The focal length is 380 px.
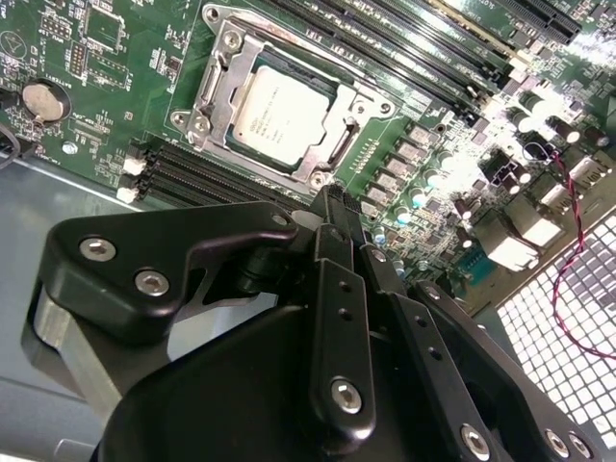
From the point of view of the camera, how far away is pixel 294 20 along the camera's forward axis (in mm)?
173

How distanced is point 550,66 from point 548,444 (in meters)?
0.174

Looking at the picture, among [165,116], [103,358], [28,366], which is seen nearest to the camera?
[103,358]

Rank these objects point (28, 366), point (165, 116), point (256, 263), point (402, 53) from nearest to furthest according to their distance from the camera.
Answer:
point (256, 263), point (28, 366), point (402, 53), point (165, 116)

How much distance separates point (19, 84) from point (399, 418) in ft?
0.780

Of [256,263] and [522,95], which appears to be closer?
[256,263]

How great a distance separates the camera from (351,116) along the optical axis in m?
0.197

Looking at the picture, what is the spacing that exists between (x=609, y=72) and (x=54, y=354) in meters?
0.245

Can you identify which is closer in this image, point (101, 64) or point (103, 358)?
point (103, 358)

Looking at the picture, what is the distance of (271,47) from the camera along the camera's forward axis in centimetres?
17.9

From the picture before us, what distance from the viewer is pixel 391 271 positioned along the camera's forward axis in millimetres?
121

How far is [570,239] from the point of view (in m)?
0.200

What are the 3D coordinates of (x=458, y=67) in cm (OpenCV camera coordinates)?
(7.3, -7.6, 18.1)

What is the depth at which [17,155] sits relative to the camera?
0.212 meters

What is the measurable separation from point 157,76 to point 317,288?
0.517 feet

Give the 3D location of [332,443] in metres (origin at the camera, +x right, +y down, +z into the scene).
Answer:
(0.004, 0.034, 0.061)

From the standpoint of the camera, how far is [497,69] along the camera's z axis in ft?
0.575

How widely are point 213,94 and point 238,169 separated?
1.82 inches

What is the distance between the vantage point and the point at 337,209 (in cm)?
14.8

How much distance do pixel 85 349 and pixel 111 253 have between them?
1.8 cm

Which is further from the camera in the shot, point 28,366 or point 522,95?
point 522,95

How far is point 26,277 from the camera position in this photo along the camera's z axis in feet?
0.563

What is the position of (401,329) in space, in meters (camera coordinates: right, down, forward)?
(0.023, 0.024, 0.090)
